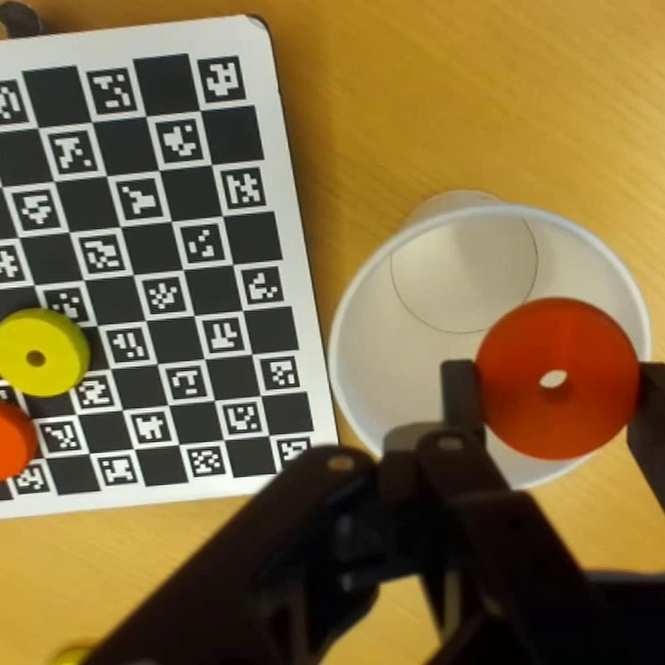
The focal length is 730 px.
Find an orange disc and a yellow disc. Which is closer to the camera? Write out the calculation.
Orange disc: at (594, 376), depth ≈ 15.6 cm
Yellow disc: at (63, 350), depth ≈ 29.2 cm
Depths: 15.6 < 29.2
Closer: orange disc
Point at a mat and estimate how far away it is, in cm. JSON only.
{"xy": [201, 246], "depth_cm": 28.8}
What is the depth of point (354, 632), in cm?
36.9
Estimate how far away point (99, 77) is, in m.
0.262
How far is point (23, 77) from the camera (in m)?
0.262
